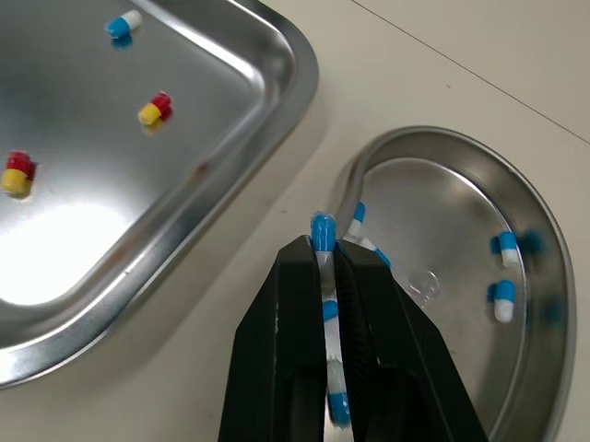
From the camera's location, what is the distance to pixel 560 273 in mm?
169

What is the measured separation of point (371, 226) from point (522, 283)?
0.268 feet

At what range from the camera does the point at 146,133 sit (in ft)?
0.591

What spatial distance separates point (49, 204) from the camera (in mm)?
156

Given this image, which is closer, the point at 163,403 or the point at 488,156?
the point at 163,403

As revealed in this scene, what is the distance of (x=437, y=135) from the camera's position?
188mm

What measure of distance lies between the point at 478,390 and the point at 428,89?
0.180 m

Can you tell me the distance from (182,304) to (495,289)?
0.489 ft

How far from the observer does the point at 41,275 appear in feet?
0.466

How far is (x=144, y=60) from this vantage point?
200 millimetres

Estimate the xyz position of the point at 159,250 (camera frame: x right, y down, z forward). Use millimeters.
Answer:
(-51, 11, 133)

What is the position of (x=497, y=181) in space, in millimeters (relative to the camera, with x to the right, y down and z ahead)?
(108, -21, 194)

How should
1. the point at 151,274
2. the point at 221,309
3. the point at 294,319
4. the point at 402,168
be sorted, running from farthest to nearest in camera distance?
the point at 402,168, the point at 221,309, the point at 151,274, the point at 294,319

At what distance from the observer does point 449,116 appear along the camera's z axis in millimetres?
229

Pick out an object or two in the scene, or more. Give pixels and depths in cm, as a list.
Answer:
- blue-white capsule (323, 229): 10.5 cm

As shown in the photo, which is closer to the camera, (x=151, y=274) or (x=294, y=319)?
(x=294, y=319)

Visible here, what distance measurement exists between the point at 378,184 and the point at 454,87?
0.114m

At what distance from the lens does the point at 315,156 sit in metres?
0.194
